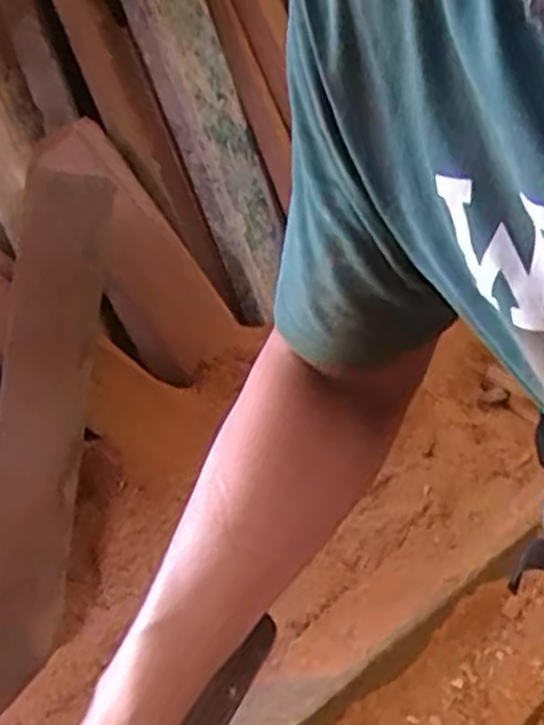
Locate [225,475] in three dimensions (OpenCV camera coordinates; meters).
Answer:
(-0.026, 0.064, 0.464)

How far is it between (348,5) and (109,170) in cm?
89.4

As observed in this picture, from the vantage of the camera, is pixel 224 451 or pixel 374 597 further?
pixel 374 597

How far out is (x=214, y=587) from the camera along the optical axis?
442 millimetres

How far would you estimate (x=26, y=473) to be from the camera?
1.06 m

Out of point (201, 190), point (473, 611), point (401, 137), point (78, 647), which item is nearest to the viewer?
point (401, 137)

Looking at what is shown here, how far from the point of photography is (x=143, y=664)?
0.42m

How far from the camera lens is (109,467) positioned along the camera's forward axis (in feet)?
3.68

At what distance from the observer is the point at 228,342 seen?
1232 millimetres

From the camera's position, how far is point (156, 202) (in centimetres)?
117.3

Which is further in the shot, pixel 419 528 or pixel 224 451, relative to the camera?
pixel 419 528

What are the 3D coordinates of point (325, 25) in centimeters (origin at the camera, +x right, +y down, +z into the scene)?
(2.0, -12.5, 29.8)

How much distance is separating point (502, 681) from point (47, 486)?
0.61 metres

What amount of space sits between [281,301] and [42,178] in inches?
30.62

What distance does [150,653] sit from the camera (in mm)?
421

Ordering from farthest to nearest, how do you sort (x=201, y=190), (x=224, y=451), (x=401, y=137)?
(x=201, y=190) → (x=224, y=451) → (x=401, y=137)

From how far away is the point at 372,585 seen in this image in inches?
41.15

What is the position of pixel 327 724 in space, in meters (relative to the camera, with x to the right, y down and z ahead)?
(0.055, 0.360, 0.824)

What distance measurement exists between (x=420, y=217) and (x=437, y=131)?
42mm

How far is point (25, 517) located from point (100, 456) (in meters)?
0.12

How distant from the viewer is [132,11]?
1.11 metres

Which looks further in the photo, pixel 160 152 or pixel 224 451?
pixel 160 152

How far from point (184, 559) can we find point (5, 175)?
0.83m
